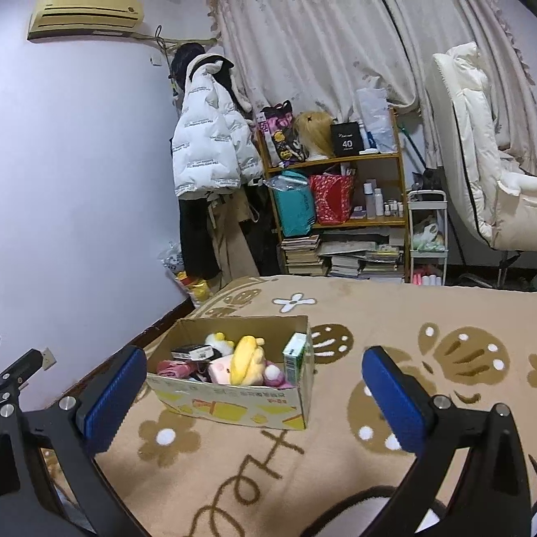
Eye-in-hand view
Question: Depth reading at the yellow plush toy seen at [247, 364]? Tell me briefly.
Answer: Maybe 313 millimetres.

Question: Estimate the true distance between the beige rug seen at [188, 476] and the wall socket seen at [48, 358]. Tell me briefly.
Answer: roughly 1089 millimetres

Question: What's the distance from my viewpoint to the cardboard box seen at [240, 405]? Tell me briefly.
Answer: That's 313 millimetres.

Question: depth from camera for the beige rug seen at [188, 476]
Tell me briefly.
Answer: I'd estimate 268 millimetres.

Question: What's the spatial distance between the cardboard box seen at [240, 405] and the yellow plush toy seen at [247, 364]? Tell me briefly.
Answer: Around 62 millimetres.

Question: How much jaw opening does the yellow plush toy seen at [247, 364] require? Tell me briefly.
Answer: Maybe 45 millimetres.

